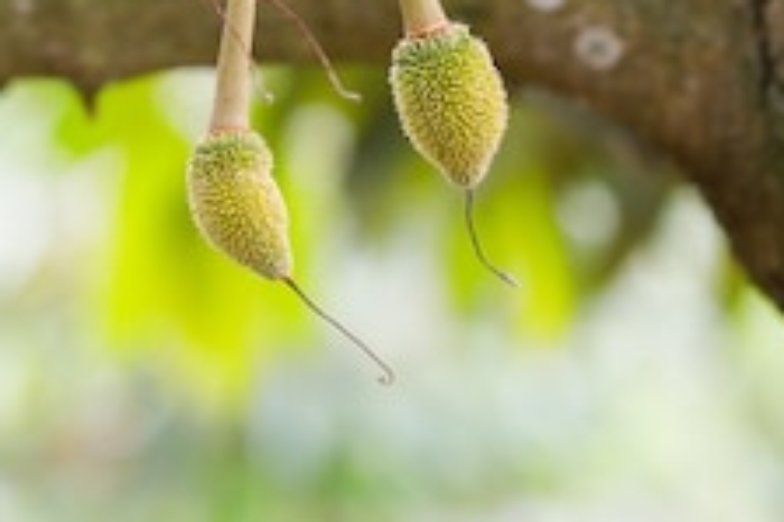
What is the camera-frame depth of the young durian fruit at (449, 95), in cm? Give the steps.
Opposite edges: (458, 22), (458, 187)
Actual size across the view ≈ 2.9 cm
Apparent size = 187 - 22 = 165 px
Focal length ≈ 7420 px
Depth = focal length · actual size / apparent size = 7420 · 2.9 / 165 = 130.4 cm
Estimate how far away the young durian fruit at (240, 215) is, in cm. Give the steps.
Opposite edges: (225, 131), (264, 279)
Actual size across the view ≈ 2.7 cm
Apparent size = √((264 - 225)² + (279 - 131)²) = 153 px
Depth = focal length · actual size / apparent size = 7420 · 2.7 / 153 = 130.9 cm
